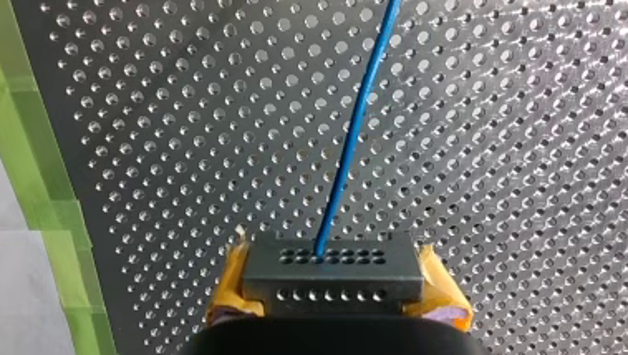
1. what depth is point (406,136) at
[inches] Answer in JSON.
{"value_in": 15}
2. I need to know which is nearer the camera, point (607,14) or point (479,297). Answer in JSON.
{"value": "point (607,14)"}
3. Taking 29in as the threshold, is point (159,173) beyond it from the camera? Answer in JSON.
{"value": false}
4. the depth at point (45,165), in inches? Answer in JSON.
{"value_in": 16}
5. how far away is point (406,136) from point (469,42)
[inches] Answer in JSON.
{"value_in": 3}
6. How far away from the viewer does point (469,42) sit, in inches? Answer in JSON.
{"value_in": 14}
